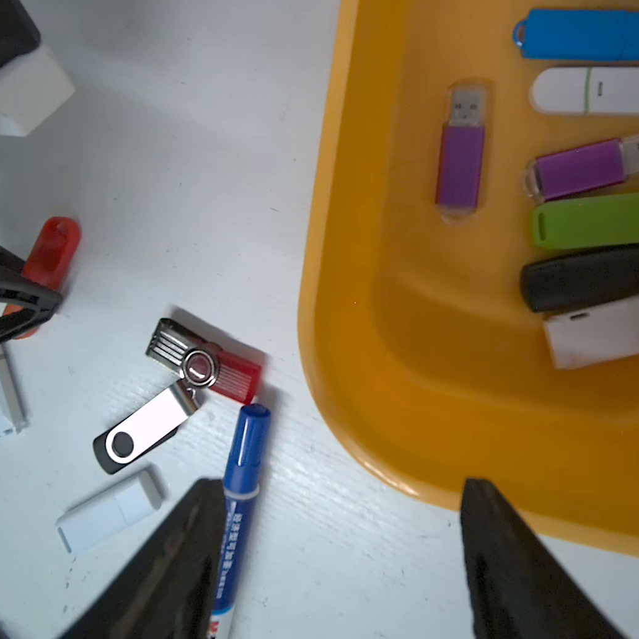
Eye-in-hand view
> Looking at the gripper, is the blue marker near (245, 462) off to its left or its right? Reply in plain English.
Confirmed: left.
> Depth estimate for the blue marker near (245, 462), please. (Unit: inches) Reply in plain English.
About 7.4 inches.
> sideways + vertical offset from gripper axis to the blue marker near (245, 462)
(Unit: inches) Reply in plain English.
The gripper should go 1.5 inches left and 2.7 inches down.
